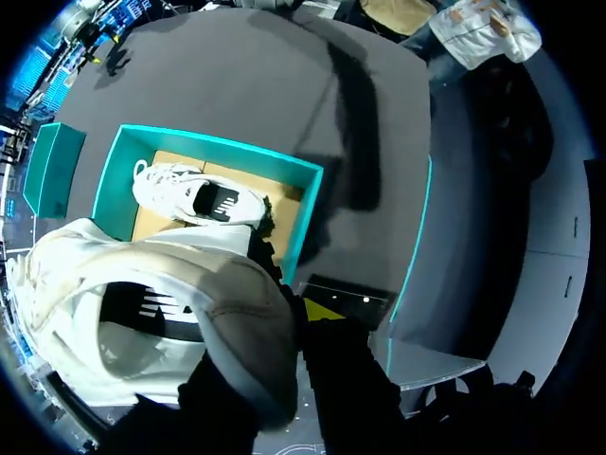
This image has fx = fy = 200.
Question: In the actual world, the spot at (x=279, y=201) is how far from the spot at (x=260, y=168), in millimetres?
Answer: About 83 millimetres apart.

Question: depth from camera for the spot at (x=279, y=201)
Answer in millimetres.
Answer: About 376 millimetres.

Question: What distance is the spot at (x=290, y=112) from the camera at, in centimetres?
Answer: Its depth is about 38.3 centimetres.

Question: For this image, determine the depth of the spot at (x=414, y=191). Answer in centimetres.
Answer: The depth is 40.7 centimetres.

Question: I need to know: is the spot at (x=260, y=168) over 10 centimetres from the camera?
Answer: Yes

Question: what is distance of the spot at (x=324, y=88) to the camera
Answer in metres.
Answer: About 0.388 metres.

